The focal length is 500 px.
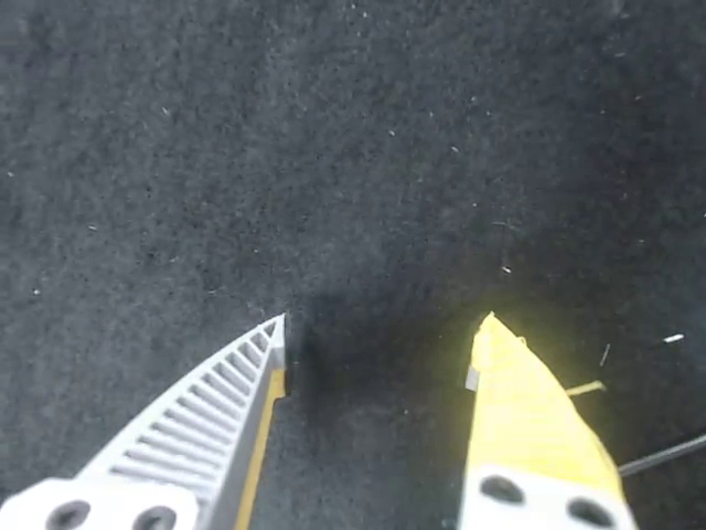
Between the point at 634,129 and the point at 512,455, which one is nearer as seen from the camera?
the point at 512,455

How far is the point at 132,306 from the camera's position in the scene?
0.420 feet

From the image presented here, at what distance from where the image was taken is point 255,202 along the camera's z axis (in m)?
0.126

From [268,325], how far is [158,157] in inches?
1.99

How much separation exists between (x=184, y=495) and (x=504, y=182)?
0.098 m

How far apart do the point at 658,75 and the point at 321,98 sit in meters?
0.083

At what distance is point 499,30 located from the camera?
0.123 m

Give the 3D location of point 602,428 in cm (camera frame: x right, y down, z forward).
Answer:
(6.7, 4.3, 12.8)

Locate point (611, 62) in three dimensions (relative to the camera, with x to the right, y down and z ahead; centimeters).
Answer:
(6.6, -4.8, 12.3)

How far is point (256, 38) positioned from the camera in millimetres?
124

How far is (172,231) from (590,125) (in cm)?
10.7

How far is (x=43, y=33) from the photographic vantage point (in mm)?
125

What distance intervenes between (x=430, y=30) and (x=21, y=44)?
102 mm

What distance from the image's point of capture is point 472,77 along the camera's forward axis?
12.4cm

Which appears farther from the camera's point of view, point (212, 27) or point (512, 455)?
point (212, 27)

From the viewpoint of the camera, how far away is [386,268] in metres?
0.126

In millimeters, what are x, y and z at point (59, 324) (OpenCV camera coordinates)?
(-72, 17, 129)

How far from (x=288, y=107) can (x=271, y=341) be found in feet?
0.188

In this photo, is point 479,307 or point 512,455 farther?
point 479,307

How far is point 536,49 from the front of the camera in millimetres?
123

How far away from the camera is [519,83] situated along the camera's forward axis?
0.123 m
